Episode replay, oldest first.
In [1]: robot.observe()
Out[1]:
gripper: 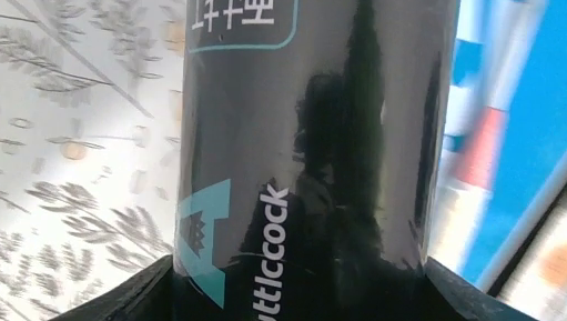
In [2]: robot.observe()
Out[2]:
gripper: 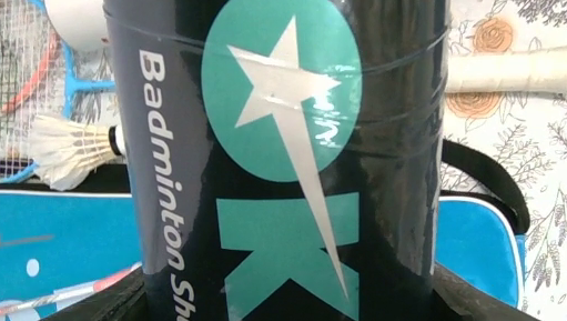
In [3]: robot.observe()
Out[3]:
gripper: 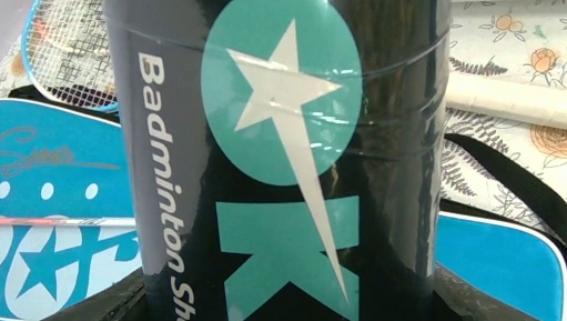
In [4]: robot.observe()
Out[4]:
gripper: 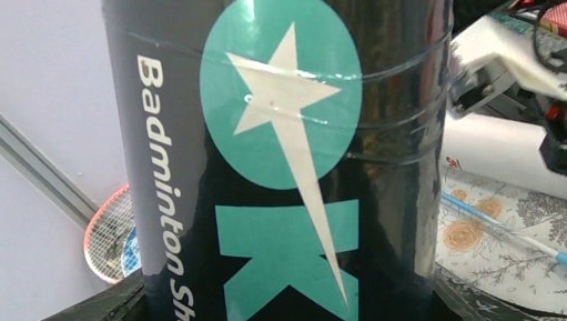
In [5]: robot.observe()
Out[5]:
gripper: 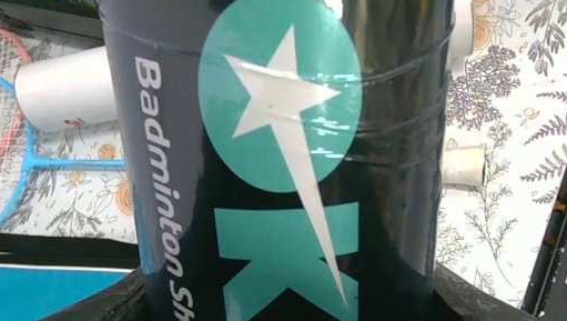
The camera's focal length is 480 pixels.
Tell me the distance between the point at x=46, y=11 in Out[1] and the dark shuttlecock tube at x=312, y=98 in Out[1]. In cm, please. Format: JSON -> {"value_cm": 18.2}
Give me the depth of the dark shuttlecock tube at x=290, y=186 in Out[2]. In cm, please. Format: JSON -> {"value_cm": 7.5}
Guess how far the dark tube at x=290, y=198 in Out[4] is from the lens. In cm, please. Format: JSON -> {"value_cm": 7.3}
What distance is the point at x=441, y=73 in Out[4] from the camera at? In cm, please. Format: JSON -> {"value_cm": 8.0}
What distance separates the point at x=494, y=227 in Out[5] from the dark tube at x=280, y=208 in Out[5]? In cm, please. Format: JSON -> {"value_cm": 32.3}
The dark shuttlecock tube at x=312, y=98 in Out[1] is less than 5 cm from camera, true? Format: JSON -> {"value": false}
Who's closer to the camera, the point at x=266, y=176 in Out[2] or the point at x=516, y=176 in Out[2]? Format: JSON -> {"value": "point at x=266, y=176 in Out[2]"}
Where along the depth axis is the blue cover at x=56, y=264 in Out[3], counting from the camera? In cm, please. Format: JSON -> {"value_cm": 45.8}
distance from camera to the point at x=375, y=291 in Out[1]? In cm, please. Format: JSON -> {"value_cm": 9.8}
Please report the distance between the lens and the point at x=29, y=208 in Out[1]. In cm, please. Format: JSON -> {"value_cm": 24.8}
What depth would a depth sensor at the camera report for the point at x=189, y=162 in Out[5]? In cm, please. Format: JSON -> {"value_cm": 7.6}
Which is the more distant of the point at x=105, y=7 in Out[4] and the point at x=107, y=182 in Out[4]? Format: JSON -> {"value": "point at x=107, y=182 in Out[4]"}
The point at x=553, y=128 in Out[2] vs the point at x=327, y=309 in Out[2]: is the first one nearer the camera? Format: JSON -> {"value": false}
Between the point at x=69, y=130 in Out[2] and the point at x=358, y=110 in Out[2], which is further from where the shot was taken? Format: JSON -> {"value": "point at x=69, y=130 in Out[2]"}
